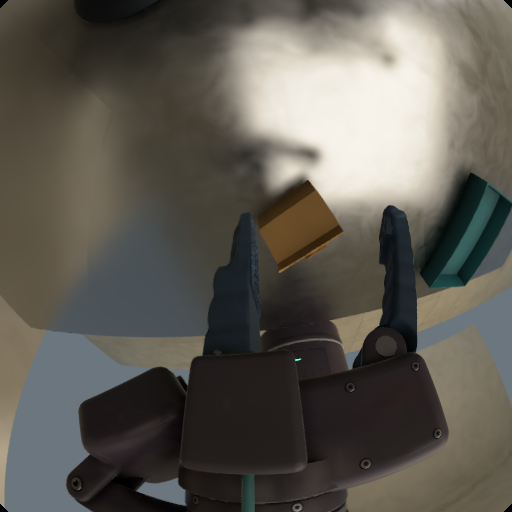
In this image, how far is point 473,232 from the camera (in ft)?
1.052

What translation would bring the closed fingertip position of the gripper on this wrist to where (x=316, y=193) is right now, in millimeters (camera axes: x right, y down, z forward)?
(72, -47, 36)

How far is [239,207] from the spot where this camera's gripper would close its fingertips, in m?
0.103

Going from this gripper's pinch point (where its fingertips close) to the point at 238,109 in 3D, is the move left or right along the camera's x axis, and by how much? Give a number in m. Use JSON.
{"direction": "left", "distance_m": 0.019}

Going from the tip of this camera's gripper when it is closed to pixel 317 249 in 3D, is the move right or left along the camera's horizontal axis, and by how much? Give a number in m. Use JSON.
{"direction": "right", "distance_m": 0.075}

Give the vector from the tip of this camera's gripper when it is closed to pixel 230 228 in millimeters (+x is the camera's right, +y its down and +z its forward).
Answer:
(-37, -14, 113)

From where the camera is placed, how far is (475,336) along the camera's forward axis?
2880 millimetres

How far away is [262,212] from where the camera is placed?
299 millimetres

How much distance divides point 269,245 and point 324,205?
0.272 feet

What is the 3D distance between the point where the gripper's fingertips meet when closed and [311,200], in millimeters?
86

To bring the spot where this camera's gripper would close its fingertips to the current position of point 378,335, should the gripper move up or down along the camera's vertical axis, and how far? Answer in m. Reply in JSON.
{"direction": "down", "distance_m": 0.063}

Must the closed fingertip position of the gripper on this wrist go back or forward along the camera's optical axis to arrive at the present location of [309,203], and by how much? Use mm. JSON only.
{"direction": "forward", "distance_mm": 40}

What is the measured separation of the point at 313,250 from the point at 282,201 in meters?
0.085

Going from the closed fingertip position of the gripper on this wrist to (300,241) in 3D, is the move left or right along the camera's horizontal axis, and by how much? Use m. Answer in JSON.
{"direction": "right", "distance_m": 0.053}

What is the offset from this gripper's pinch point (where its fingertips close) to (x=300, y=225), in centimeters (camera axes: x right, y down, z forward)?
(5.3, -0.9, 4.5)

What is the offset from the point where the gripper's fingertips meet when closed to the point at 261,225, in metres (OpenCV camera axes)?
(0.008, -0.013, 0.072)

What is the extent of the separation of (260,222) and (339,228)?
10.5 cm

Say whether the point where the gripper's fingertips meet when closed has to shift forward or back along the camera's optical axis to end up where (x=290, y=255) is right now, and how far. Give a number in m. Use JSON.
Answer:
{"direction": "forward", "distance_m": 0.051}

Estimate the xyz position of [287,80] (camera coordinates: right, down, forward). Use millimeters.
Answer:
(36, -201, 187)

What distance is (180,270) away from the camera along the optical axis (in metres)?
0.365
